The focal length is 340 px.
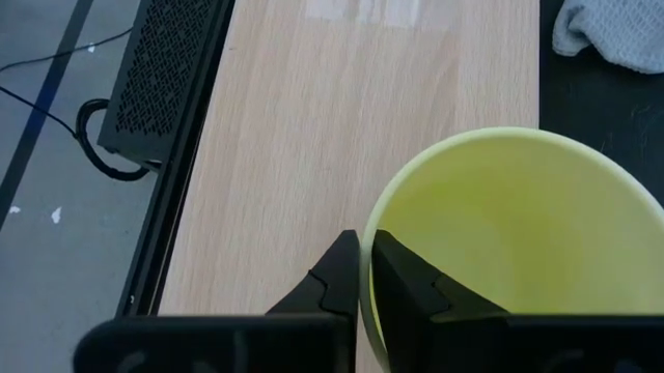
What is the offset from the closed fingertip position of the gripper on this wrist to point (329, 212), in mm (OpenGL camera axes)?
(-13, 6, -80)

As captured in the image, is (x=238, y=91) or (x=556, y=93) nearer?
(x=238, y=91)

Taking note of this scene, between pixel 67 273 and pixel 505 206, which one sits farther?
pixel 67 273

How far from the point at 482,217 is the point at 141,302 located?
29.5cm

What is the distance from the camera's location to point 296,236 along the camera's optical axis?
188 millimetres

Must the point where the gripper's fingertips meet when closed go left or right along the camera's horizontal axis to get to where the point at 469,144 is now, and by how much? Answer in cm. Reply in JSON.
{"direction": "right", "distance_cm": 3.3}

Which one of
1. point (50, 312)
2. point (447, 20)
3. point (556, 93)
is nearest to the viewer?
point (447, 20)

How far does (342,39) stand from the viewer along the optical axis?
8.42 inches

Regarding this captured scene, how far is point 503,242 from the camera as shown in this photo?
140mm

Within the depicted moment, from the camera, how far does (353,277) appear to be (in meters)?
0.073

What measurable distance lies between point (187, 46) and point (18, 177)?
3.556ft

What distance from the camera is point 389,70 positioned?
0.679ft

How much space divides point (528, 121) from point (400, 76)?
0.079 m

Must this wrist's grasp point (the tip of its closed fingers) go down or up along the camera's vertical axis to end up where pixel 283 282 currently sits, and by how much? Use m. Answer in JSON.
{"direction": "down", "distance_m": 0.032}

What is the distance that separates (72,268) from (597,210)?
4.915 feet

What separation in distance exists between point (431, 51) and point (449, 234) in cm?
12.4

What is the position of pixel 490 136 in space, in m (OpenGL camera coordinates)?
(0.048, 0.017, -0.103)

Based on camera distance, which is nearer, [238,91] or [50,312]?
[238,91]

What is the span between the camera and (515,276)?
138 millimetres

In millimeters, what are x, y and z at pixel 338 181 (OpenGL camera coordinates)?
(2, 4, -194)

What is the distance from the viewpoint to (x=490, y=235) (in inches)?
5.56

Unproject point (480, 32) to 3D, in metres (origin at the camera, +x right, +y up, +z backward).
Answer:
(0.092, 0.099, -0.209)

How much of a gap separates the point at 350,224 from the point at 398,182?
0.091 metres

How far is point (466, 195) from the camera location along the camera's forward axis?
133 millimetres

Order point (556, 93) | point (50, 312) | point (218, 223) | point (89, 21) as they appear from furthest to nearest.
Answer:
point (89, 21), point (50, 312), point (556, 93), point (218, 223)

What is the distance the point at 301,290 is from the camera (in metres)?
0.066

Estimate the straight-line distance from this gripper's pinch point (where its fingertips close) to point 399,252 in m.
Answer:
0.024
